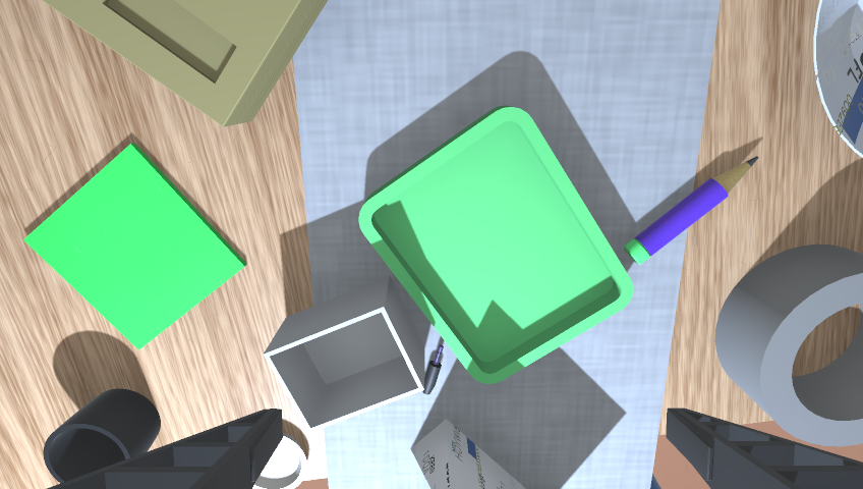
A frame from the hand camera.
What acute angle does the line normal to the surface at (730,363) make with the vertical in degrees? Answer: 90°
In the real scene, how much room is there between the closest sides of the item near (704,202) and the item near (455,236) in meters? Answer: 0.008 metres
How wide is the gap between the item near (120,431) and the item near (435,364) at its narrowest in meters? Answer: 0.182 metres
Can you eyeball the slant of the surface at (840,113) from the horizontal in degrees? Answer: 42°
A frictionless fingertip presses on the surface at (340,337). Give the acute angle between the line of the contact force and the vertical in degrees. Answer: 0°
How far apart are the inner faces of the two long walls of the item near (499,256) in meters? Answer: 0.099 metres
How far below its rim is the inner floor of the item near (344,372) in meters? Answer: 0.046 metres
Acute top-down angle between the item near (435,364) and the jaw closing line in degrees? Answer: 74°
